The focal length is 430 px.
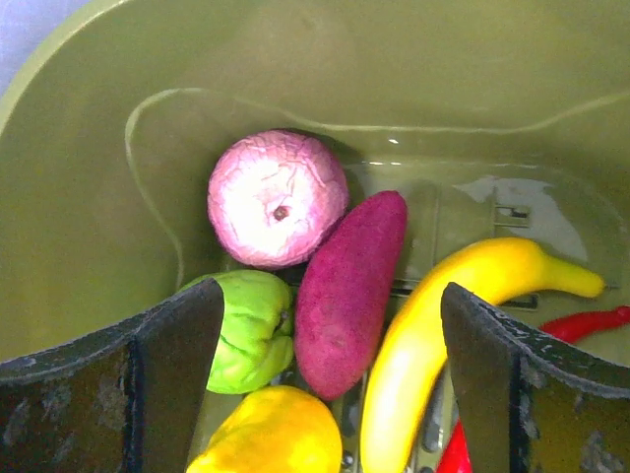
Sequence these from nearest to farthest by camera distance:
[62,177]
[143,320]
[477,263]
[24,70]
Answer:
[143,320] < [24,70] < [62,177] < [477,263]

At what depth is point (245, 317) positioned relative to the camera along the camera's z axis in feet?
0.681

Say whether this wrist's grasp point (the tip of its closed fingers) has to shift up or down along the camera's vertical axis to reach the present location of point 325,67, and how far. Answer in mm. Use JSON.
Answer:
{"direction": "up", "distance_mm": 89}

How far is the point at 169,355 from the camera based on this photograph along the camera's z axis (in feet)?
0.351

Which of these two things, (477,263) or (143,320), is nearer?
(143,320)

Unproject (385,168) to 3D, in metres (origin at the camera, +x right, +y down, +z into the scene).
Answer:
(0.044, -0.042, 0.259)

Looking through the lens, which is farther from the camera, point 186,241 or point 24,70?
point 186,241

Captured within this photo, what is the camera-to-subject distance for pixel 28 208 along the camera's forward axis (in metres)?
0.166

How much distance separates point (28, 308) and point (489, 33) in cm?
19.6

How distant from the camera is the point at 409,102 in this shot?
19.4 cm

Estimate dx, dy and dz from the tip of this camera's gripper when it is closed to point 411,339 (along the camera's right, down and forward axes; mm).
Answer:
(42, 32, 55)

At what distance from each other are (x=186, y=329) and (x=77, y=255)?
0.097 meters

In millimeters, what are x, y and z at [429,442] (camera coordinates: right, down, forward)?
(64, 114, 229)

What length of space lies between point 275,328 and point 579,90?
0.173 m

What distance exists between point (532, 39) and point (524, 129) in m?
0.067

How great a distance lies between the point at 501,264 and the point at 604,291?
6.6 centimetres

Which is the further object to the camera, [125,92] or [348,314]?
[348,314]

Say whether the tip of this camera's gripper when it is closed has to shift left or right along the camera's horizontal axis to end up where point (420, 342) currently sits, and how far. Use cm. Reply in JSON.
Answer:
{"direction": "right", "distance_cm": 4.6}

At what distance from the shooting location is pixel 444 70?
0.164 meters

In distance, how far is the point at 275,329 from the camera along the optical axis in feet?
0.727

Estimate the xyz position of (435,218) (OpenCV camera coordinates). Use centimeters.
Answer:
(7.2, -1.1, 24.7)

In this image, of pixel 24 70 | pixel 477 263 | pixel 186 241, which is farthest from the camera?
pixel 186 241

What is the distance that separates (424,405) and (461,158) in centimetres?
13.6

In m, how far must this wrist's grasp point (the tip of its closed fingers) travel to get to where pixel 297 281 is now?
0.108

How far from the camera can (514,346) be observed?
8.5cm

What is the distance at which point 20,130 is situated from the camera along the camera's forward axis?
0.515 ft

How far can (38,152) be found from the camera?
164 mm
